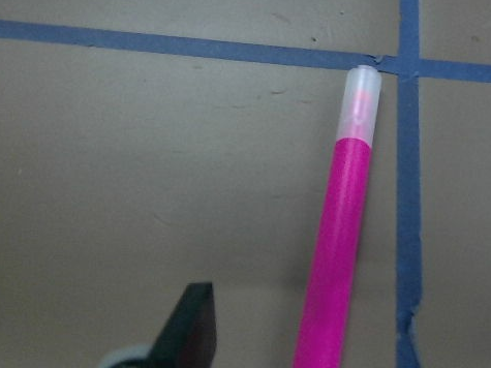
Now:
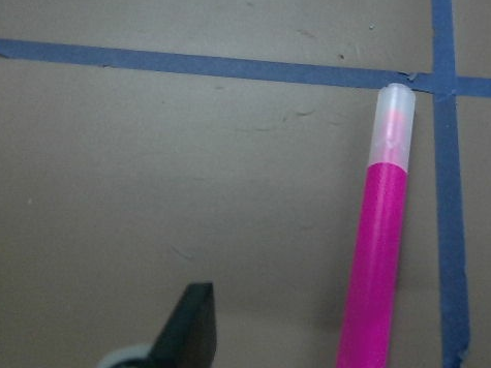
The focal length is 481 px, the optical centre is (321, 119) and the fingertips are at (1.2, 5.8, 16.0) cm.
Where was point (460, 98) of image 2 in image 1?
[422, 79]
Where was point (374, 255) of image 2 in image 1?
[338, 222]
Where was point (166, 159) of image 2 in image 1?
[148, 133]
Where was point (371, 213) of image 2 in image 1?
[337, 184]
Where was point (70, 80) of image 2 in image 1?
[56, 58]
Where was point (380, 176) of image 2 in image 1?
[347, 150]
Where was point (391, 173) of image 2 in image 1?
[356, 147]
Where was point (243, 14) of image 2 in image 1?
out of view
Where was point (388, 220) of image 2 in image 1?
[352, 191]
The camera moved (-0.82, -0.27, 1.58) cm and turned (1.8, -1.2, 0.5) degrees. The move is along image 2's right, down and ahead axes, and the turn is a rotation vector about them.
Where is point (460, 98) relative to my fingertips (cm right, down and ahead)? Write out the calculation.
Match in image 1: (422, 79)
Lens distortion: small
Corrected for the turn = (422, 79) rotated by (-1.8, 1.2, -0.5) degrees = (432, 93)
Disparity in x = 432 − 460 = -28 px
Pixels from centre = 432 − 321 = 111 px
Depth = (focal length × move right − pixels from centre × move ahead) / disparity = (481 × (-0.82) − 111 × 1.58) / (-28) = (-394.42 − 175.38) / (-28) = -569.8 / (-28) = 20.3 cm
Right of the camera = (x − centre x) × depth / focal length = (460 − 321) × 20.3 / 481 = 5.9 cm
Down from the camera = (y − centre y) × depth / focal length = (98 − 119) × 20.3 / 481 = -0.9 cm
From the fingertips = (right, down, depth) − fingertips = (5.9, -0.9, 20.3) − (1.2, 5.8, 16.0) = (4.7, -6.7, 4.3) cm
Would the fingertips close on that exact spot? no
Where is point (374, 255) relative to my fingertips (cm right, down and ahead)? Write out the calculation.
Match in image 1: (338, 222)
Lens distortion: small
Corrected for the turn = (338, 222) rotated by (-1.8, 1.2, -0.5) degrees = (349, 238)
Disparity in x = 349 − 374 = -25 px
Pixels from centre = 349 − 321 = 28 px
Depth = (focal length × move right − pixels from centre × move ahead) / disparity = (481 × (-0.82) − 28 × 1.58) / (-25) = (-394.42 − 44.24) / (-25) = -438.66 / (-25) = 17.5 cm
Right of the camera = (x − centre x) × depth / focal length = (374 − 321) × 17.5 / 481 = 1.9 cm
Down from the camera = (y − centre y) × depth / focal length = (255 − 119) × 17.5 / 481 = 4.9 cm
From the fingertips = (right, down, depth) − fingertips = (1.9, 4.9, 17.5) − (1.2, 5.8, 16.0) = (0.7, -0.9, 1.5) cm
Would the fingertips close on that exact spot? no
